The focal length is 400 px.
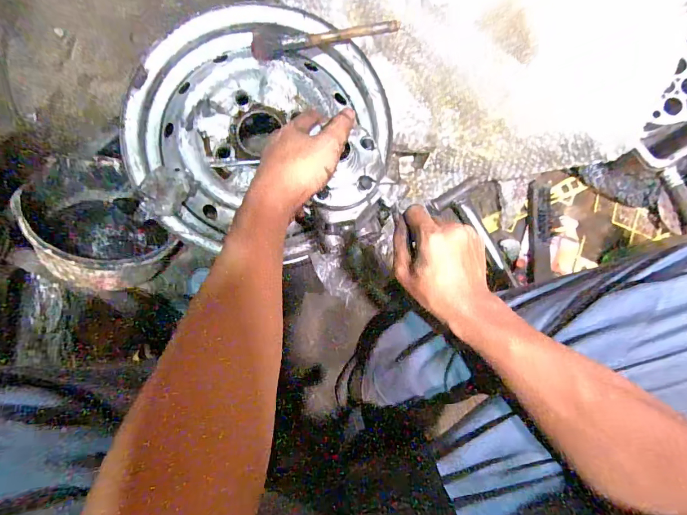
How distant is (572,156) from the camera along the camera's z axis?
56.4 cm

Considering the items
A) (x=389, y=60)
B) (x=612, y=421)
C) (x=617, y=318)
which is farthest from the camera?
(x=389, y=60)

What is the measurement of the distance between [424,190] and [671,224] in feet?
1.472

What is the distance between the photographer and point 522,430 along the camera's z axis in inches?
14.57

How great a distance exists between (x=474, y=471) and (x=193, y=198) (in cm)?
45.6

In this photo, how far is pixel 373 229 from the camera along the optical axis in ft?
1.536

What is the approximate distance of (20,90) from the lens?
63.3cm

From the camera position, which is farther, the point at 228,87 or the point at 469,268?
the point at 228,87

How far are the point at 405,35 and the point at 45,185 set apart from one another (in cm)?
56.7

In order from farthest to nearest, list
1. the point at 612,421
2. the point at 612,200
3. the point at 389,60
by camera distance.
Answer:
1. the point at 612,200
2. the point at 389,60
3. the point at 612,421

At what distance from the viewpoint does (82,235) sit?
1.814 ft

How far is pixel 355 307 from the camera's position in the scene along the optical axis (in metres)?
0.663

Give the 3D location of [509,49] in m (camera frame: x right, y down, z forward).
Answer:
(0.263, -0.331, 0.642)

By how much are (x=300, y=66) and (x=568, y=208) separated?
52.6cm

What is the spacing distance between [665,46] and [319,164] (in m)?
0.608

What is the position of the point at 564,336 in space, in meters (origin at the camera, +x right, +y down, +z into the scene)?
(0.217, 0.078, 0.394)

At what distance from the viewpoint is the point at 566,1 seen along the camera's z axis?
0.657m

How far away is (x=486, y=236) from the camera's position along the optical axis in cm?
67.9

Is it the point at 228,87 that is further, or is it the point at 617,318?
the point at 228,87

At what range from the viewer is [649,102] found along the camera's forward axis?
606mm

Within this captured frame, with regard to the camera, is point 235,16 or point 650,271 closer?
point 650,271

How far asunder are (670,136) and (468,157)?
0.342 metres

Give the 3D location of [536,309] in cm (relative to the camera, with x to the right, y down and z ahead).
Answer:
(21.1, 5.7, 44.0)
